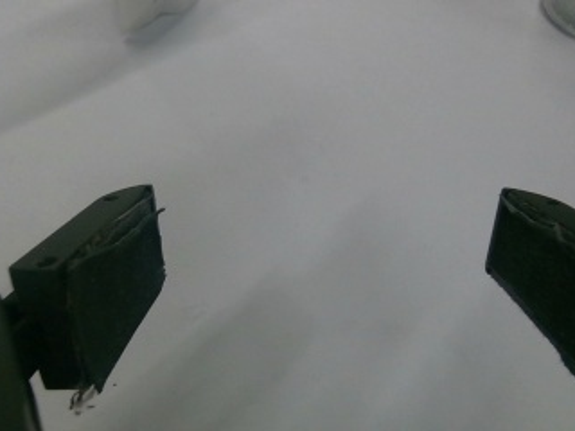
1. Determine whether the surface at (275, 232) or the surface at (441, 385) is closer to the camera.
the surface at (441, 385)
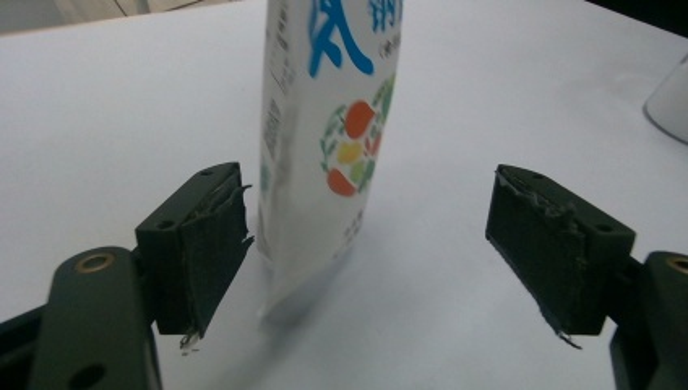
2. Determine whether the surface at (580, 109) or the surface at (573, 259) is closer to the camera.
the surface at (573, 259)
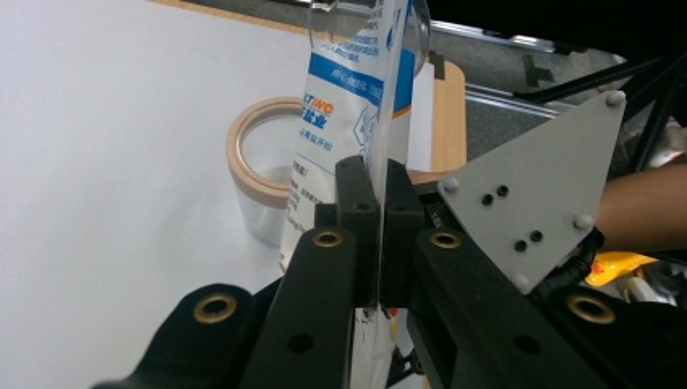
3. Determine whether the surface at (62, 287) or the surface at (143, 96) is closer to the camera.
the surface at (62, 287)
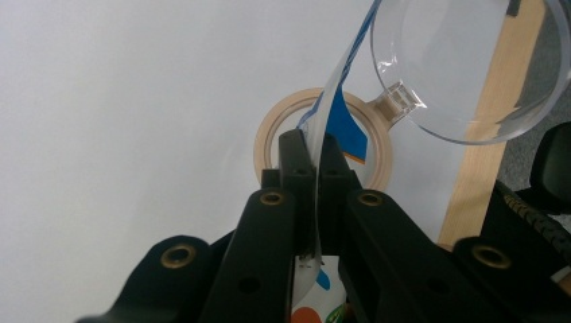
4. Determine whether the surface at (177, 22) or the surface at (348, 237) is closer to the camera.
the surface at (348, 237)
